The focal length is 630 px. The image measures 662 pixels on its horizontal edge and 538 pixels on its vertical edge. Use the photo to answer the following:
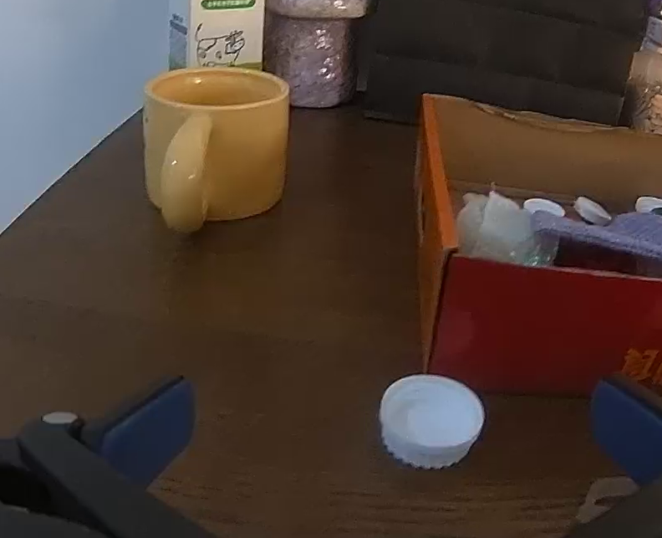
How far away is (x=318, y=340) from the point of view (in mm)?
305

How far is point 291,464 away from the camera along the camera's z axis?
0.237m

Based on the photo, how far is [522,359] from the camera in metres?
0.262

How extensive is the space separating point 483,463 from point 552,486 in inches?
1.17

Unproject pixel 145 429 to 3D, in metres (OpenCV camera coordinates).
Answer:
(-0.035, 0.030, 0.111)

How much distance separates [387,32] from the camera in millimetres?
563

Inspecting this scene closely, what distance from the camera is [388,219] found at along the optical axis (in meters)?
0.419

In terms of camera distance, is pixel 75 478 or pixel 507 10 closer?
pixel 75 478

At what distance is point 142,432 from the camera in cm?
11.0

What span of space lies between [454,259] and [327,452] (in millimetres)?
92

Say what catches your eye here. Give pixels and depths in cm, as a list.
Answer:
- yellow mug [220,145]: 36.5 cm
- white cap [432,421]: 24.0 cm

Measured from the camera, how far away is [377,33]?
1.848 ft

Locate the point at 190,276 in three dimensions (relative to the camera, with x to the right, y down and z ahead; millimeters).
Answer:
(-79, 5, 344)

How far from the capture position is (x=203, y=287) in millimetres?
336

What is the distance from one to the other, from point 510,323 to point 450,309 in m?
0.026

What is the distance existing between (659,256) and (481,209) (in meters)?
0.092

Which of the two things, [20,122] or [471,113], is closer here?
[471,113]

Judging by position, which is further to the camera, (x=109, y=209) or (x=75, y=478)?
(x=109, y=209)
